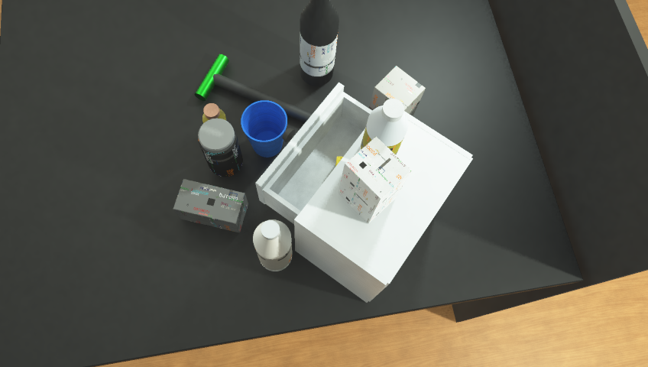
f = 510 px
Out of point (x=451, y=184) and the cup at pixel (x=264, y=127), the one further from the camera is the cup at pixel (x=264, y=127).
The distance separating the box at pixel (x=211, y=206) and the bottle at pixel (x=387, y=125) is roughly 0.408 meters.
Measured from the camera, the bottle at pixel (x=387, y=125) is 0.716 meters away.
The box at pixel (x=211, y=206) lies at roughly 0.960 meters from the camera.
